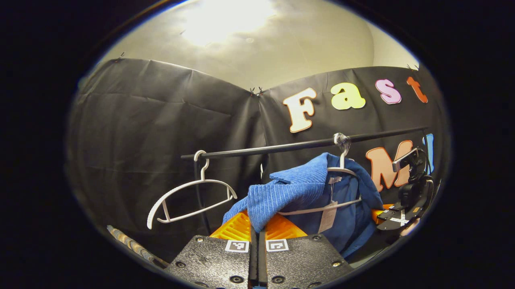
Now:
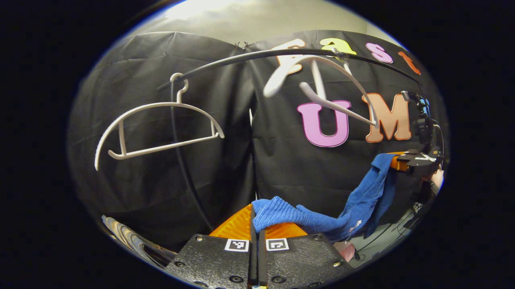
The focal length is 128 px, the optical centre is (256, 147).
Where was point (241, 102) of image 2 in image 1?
[253, 157]
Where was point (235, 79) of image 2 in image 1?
[248, 134]
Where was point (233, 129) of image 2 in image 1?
[245, 182]
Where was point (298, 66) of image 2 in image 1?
[308, 122]
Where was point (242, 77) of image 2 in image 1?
[255, 132]
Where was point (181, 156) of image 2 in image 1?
[203, 219]
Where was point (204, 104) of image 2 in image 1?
[220, 159]
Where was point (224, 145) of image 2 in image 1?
hidden
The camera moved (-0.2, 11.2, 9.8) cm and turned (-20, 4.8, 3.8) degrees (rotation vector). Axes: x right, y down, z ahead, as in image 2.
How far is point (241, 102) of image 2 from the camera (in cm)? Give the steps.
In image 1: (253, 157)
Lens distortion: too large to triangulate
Estimated depth ≈ 91.1 cm
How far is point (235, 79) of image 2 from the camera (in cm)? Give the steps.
In image 1: (248, 134)
Lens distortion: too large to triangulate
Estimated depth ≈ 86.8 cm
